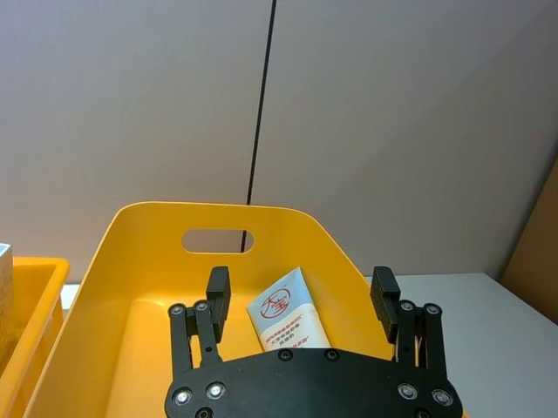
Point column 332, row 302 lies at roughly 32.2 cm from the camera.
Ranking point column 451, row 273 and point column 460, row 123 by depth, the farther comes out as point column 451, row 273.
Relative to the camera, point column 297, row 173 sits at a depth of 41.4 cm.
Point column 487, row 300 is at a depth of 50.3 cm.
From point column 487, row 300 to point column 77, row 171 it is 56.6 cm.
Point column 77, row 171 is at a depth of 34.9 cm.
